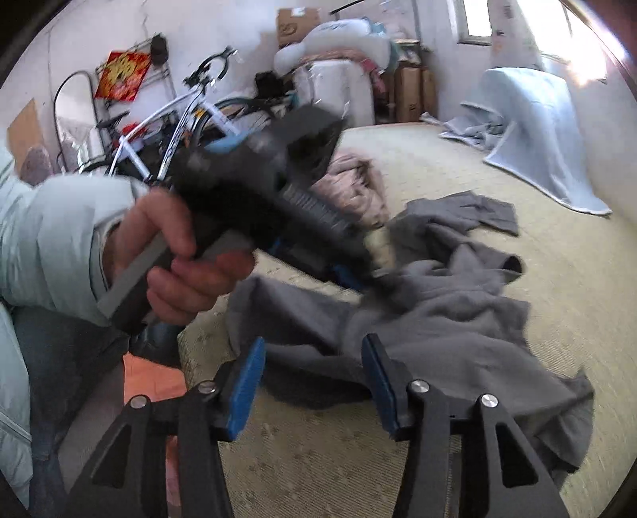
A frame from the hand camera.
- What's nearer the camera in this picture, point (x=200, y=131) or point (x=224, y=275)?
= point (x=224, y=275)
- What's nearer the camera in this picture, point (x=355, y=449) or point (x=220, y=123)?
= point (x=355, y=449)
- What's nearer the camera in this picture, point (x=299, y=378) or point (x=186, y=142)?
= point (x=299, y=378)
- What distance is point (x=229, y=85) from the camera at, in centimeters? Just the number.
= 135.4
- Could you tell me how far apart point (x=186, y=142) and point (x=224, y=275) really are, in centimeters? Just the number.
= 161.0
